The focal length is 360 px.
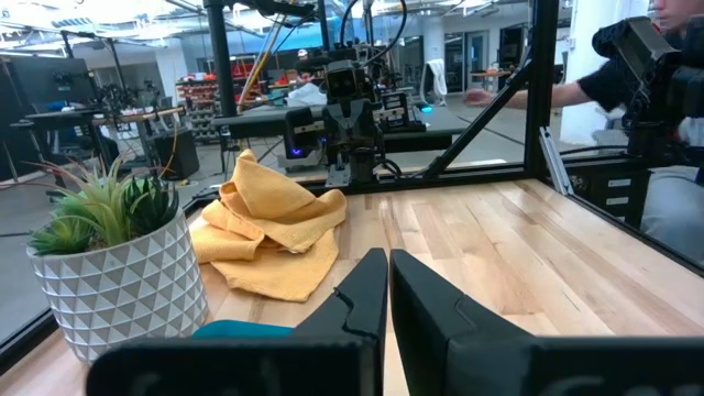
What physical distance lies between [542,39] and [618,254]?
1.480 ft

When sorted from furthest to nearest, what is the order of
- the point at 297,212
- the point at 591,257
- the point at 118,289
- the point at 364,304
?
the point at 297,212
the point at 591,257
the point at 118,289
the point at 364,304

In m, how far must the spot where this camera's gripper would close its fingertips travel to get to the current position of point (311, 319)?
0.05

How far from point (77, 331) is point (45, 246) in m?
0.09

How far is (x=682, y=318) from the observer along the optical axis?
0.35 metres

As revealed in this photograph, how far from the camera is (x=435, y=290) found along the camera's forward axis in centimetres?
7.5

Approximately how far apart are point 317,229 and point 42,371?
0.39m

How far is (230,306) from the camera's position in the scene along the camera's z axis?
0.45m

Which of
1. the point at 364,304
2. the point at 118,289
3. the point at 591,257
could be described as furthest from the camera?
the point at 591,257

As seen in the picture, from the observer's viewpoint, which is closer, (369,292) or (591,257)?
(369,292)

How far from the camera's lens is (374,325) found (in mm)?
63

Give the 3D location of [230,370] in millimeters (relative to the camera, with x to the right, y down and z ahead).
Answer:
(-13, 17, 36)

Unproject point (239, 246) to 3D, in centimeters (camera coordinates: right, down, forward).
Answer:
(-17.7, 7.0, 54.3)

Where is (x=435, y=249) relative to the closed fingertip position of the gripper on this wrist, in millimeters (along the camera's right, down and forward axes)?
(108, 52, 418)

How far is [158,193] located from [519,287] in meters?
0.42

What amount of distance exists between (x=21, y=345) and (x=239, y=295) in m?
0.23

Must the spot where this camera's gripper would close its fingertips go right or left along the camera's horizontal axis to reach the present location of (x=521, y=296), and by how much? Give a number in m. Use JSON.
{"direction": "right", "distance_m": 0.183}

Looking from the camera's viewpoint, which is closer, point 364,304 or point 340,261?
point 364,304

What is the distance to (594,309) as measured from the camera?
0.37 m

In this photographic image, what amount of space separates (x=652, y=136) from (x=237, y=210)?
949 mm

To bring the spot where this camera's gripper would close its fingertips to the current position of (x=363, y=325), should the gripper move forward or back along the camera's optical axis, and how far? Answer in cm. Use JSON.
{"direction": "back", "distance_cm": 4.8}

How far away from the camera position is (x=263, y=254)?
0.56 meters

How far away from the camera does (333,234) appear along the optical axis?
24.04 inches

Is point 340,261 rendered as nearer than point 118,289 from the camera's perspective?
No

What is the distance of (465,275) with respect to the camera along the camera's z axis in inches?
18.01

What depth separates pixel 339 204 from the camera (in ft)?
2.35

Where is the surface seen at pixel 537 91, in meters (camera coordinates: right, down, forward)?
(0.379, -0.228, 0.735)
